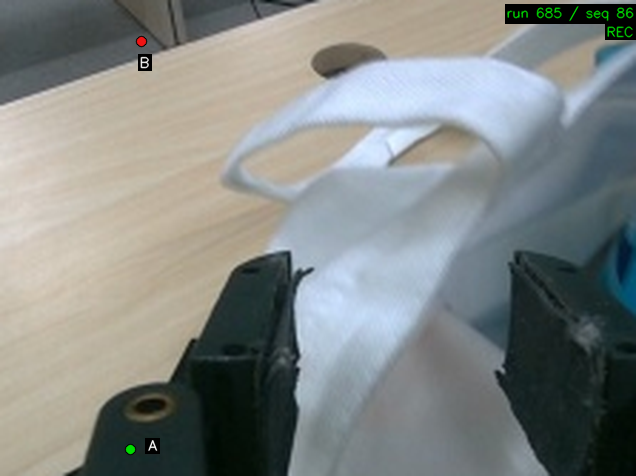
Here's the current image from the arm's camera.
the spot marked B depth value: 1.749 metres
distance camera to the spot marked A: 0.063 metres
